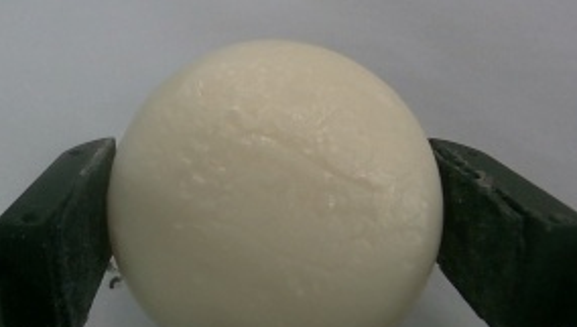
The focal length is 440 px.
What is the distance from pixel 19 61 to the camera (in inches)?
5.17

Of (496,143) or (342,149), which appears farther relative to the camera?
(496,143)

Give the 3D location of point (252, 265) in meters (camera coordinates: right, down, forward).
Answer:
(-0.006, 0.017, 0.075)

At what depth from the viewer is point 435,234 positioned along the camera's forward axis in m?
0.082

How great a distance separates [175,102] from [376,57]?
76 millimetres

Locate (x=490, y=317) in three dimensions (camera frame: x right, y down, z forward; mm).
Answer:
(34, 26, 81)

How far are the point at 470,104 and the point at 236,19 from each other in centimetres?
7.4

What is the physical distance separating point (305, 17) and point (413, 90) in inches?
1.54

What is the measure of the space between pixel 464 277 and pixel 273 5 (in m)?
0.094

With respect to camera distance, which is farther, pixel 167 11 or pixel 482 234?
pixel 167 11

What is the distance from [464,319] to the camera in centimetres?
12.5

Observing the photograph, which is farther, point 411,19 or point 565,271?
point 411,19

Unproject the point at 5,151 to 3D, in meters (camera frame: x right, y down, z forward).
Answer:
(-0.088, -0.004, 0.127)

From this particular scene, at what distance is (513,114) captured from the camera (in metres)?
0.134

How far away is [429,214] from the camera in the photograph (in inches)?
3.21

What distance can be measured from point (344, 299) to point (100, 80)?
0.328ft

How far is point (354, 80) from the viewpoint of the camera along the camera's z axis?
0.083 m

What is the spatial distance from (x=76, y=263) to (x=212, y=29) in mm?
88

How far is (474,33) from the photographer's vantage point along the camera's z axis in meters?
0.137

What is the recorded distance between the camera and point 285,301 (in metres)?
0.075

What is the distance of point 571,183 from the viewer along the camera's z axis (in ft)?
0.430
